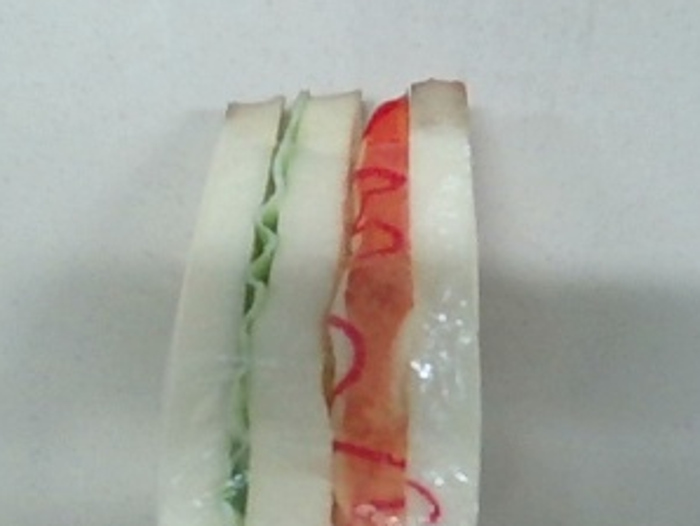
(1) What's the range from the camera to pixel column 144, row 17? Use centimetres. Leave out the unit.
Solution: 19.4
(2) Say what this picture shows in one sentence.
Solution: A sandwich with white bread and green and reddish-orange fillings rests on a plain, pale surface.
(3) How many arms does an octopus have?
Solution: An octopus has eight arms.
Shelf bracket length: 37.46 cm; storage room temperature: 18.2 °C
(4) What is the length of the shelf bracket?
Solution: 37.46 cm
(5) Along the viewing direction, how far away is the sandwich at column 330, row 470? Use centimetres. Leave out the unit.
Solution: 12.7
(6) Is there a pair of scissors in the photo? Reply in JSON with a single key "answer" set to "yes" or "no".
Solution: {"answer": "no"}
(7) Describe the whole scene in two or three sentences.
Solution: A layered sandwich, with three slices of white bread, lies on a plain light grey surface. Between the slices are a thin, wavy green layer and a thicker reddish-orange layer marked with red curved lines. Shiny highlights show on its surface, and soft shadows fall on both sides.
